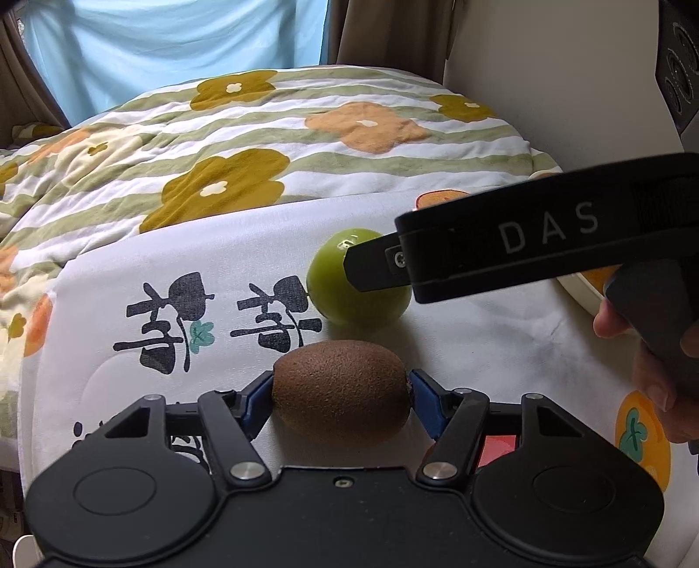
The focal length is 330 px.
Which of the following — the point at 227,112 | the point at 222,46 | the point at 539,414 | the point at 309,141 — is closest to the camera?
the point at 539,414

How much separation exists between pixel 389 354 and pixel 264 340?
0.077 meters

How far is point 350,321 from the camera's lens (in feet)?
0.547

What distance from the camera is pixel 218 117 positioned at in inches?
27.95

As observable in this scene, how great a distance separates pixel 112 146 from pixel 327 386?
891mm

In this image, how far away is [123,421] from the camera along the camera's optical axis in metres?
0.076

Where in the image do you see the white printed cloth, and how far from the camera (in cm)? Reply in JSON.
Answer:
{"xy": [245, 245], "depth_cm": 22.0}

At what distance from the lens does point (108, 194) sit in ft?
1.751

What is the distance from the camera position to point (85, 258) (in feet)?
0.678

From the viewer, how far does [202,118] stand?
71.5 centimetres

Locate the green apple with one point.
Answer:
[346, 287]

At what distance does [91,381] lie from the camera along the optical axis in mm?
151

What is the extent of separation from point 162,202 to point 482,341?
58.7cm

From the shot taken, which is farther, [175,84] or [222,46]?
[222,46]

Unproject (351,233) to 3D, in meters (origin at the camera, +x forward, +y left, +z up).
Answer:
(0.167, -0.004, 0.036)

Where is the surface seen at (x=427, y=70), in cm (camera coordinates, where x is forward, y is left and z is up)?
(116.5, -37.5, 105.3)

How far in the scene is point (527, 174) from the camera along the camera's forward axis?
2.160 ft

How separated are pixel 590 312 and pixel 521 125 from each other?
1.066 m

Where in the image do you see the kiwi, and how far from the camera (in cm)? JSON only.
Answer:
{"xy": [342, 393], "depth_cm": 12.0}

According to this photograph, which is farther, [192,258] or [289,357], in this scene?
[192,258]
